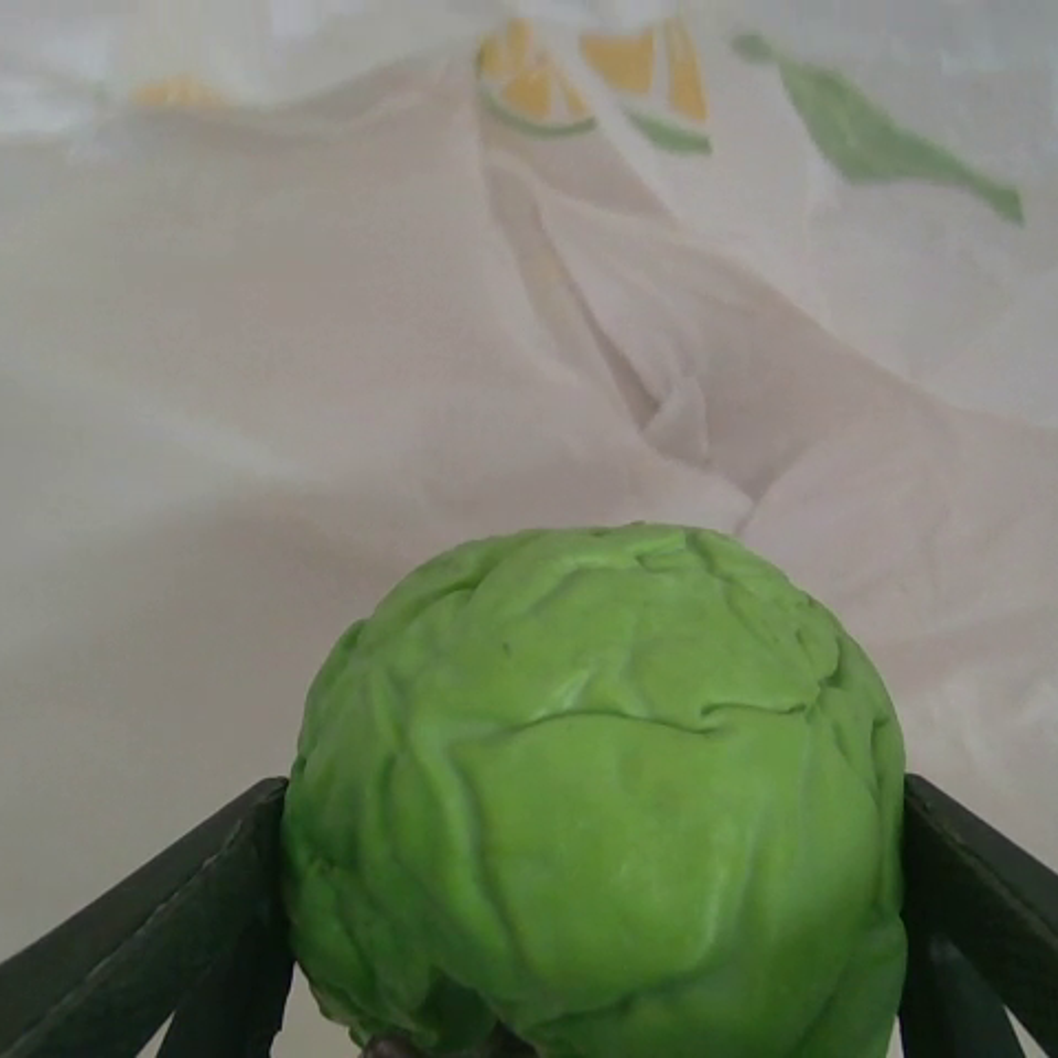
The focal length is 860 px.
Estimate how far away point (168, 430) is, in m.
0.252
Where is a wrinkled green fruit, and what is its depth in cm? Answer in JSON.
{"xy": [594, 821], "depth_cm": 7.1}
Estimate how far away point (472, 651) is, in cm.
8.2
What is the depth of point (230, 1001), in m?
0.082
